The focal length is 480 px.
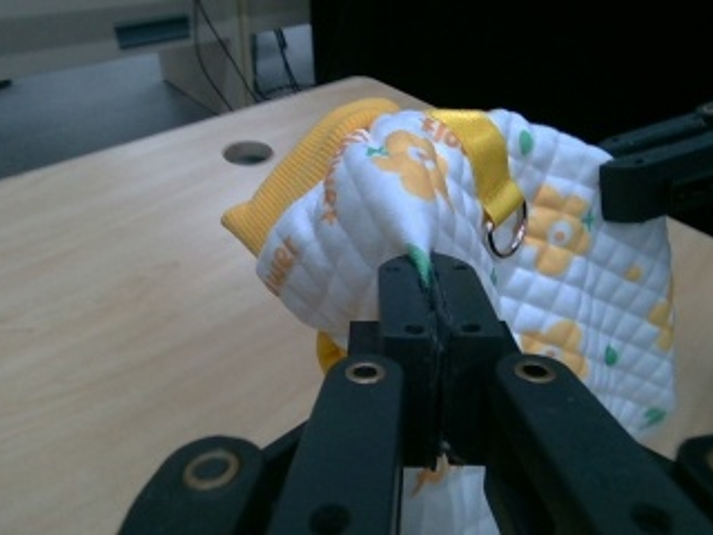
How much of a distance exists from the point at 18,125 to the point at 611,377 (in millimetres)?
1832

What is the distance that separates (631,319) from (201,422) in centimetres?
22.1

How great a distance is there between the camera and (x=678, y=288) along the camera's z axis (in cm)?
38.0

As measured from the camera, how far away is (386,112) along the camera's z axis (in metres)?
0.162

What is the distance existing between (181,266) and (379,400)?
323mm

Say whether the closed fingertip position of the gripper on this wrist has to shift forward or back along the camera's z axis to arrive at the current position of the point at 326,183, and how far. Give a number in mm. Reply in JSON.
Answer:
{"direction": "forward", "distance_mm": 20}

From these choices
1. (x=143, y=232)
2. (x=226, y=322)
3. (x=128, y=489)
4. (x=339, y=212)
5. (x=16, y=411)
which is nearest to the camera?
(x=339, y=212)

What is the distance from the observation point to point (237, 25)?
1.469m

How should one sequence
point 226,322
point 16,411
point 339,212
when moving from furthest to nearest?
1. point 226,322
2. point 16,411
3. point 339,212

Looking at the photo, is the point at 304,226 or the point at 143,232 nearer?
the point at 304,226

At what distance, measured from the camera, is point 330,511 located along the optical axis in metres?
0.048

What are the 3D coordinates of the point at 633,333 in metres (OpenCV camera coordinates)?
(0.110, 0.026, 0.187)

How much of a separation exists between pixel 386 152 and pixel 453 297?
0.056 meters

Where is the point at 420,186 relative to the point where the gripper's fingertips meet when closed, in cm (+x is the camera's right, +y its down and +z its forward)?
(0.2, -2.6, 0.7)

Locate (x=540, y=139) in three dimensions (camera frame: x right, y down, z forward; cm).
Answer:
(6.4, -4.4, 16.5)

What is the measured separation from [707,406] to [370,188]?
1.000 ft

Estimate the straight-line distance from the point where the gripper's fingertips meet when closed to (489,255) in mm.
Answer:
54

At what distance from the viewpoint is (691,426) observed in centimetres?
28.7

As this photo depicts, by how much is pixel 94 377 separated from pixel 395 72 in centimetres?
118.3

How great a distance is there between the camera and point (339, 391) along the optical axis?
64 mm

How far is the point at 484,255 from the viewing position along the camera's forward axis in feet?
0.493

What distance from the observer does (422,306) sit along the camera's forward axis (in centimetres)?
8.4

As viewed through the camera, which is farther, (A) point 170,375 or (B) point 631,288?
(A) point 170,375

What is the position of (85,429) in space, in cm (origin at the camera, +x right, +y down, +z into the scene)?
(-14.4, 8.6, 26.0)

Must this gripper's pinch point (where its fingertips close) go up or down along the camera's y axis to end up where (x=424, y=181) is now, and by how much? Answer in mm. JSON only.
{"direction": "up", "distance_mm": 28}

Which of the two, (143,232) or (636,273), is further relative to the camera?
(143,232)

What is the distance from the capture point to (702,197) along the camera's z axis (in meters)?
0.156
